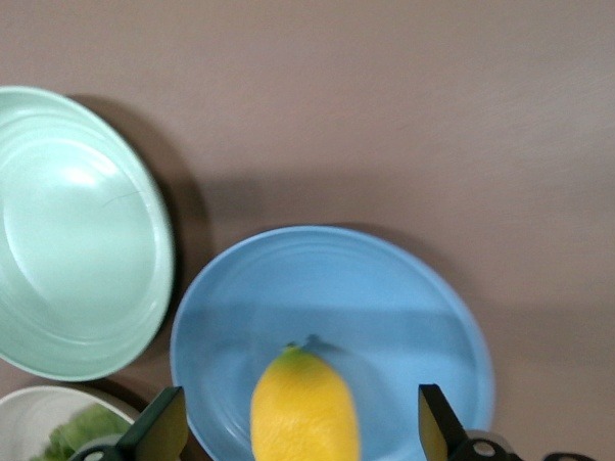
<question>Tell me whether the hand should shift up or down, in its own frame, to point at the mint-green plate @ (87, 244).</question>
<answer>In gripper coordinates, the vertical direction toward the mint-green plate @ (87, 244) is up.</answer>
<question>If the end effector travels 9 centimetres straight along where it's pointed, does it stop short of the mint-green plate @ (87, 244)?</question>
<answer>Yes.</answer>
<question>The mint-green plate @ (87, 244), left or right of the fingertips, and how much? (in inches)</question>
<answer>Roughly 6.4 inches to the left for the mint-green plate @ (87, 244).</answer>
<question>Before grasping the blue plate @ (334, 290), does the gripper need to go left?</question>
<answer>No.</answer>
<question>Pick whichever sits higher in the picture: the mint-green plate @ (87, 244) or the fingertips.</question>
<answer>In the picture, the mint-green plate @ (87, 244) appears higher than the fingertips.</answer>
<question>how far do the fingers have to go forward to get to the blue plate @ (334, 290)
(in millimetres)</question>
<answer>Close to 82 millimetres.</answer>
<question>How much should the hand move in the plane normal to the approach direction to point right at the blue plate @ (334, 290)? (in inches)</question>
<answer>To line the gripper up with the blue plate @ (334, 290) in its own frame, it should move 0.6 inches to the right and 0.9 inches up.</answer>
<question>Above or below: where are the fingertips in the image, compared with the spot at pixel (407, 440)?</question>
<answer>In the image, the fingertips are above the spot at pixel (407, 440).</answer>
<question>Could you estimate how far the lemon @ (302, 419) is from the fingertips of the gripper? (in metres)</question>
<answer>roughly 0.058 metres</answer>
